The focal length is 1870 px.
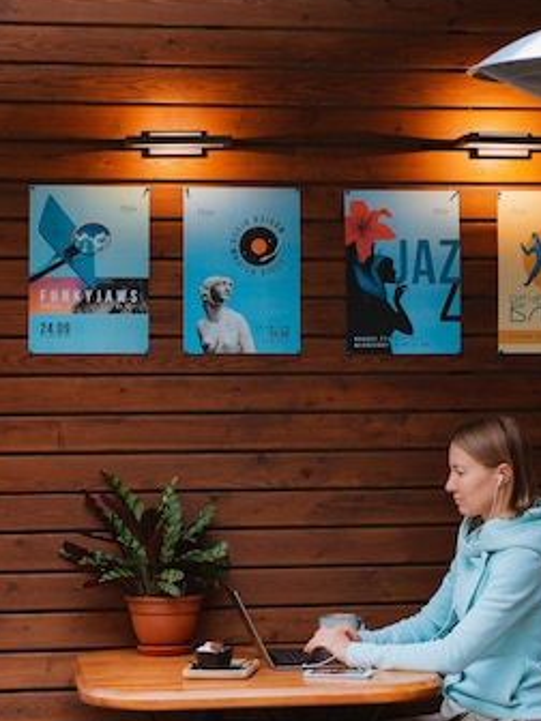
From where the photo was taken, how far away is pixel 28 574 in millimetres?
5595

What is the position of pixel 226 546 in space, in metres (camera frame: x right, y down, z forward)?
(-0.13, 0.56, 5.61)

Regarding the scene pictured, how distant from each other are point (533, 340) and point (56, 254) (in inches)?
58.3

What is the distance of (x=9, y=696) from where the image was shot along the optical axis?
559 cm

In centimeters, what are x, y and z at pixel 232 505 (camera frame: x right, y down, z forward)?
(-11, 44, 568)

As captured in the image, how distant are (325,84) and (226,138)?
1.15ft

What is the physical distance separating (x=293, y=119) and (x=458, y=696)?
5.95 ft

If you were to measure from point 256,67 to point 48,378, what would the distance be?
1139 millimetres

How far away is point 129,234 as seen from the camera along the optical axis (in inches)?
223

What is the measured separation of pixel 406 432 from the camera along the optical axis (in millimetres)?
5727

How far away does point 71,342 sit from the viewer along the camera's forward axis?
18.5ft

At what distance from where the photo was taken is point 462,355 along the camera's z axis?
18.9 feet

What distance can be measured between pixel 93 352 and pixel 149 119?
729 millimetres

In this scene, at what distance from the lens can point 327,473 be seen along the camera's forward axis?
5697 millimetres

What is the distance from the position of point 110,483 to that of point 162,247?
0.73 meters

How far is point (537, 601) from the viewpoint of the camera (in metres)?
5.15

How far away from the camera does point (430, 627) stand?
215 inches

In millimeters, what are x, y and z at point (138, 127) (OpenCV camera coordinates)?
(-398, -704, 5687)
